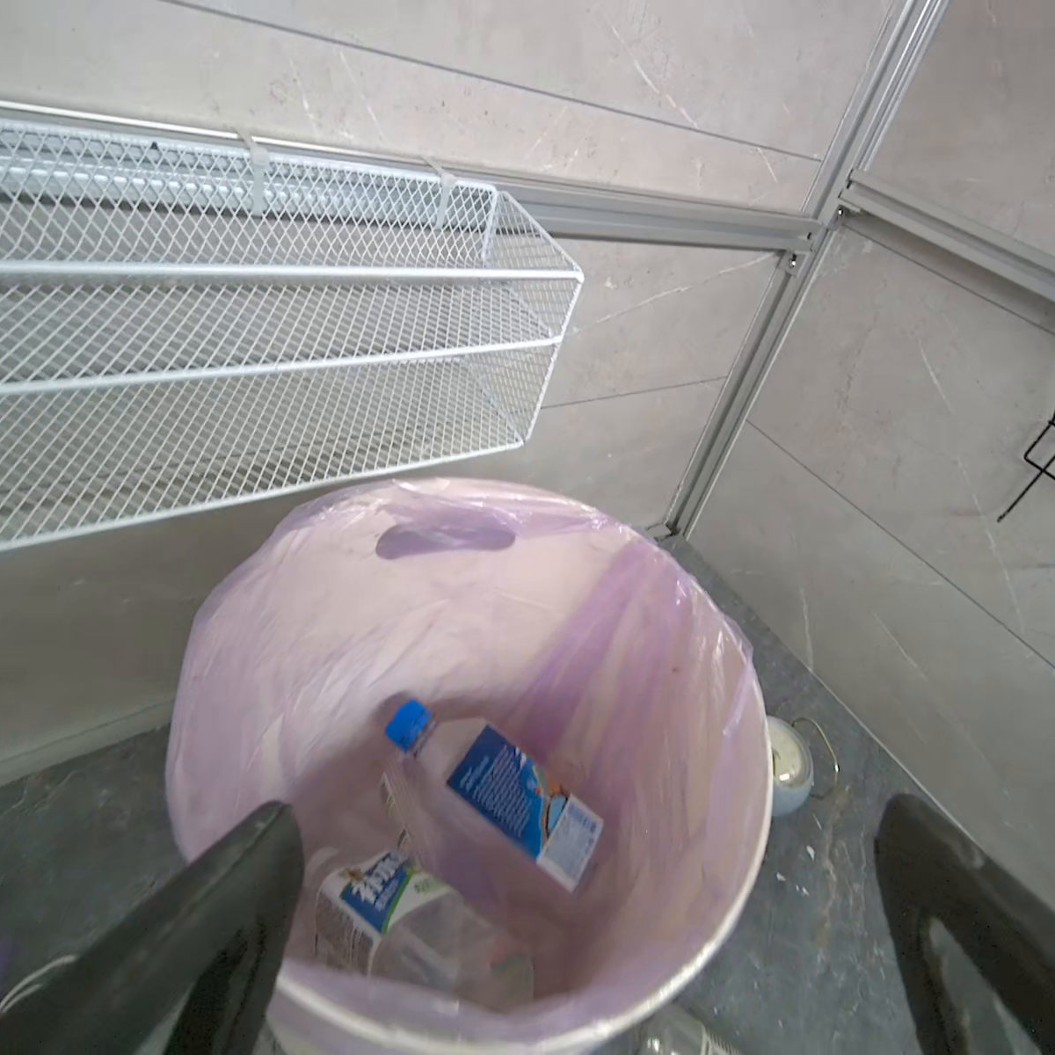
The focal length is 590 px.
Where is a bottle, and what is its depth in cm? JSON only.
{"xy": [483, 811], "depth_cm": 41.0}
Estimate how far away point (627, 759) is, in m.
0.411
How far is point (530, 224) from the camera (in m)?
0.378
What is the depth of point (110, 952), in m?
0.064
